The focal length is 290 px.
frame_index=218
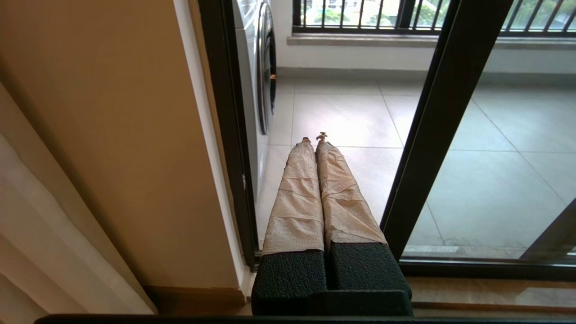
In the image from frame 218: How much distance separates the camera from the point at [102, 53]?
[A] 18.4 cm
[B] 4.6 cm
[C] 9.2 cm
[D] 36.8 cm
D
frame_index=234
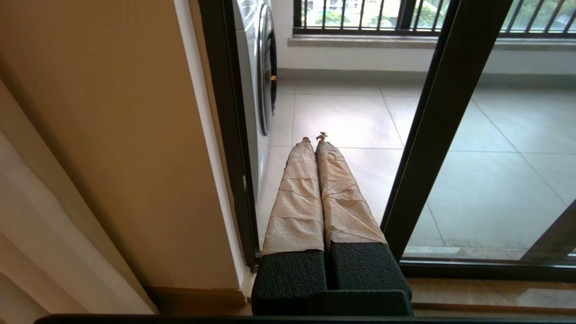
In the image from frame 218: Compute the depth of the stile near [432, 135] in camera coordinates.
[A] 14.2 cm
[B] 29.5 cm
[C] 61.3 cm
C
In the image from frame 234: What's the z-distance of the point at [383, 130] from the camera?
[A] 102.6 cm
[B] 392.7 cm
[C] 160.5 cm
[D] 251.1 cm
C
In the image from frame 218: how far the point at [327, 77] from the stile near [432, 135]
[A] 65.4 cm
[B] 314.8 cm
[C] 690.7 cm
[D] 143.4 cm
D
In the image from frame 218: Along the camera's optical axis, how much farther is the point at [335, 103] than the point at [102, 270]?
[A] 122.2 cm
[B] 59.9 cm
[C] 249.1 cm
A
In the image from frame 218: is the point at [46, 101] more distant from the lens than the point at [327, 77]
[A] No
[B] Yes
A
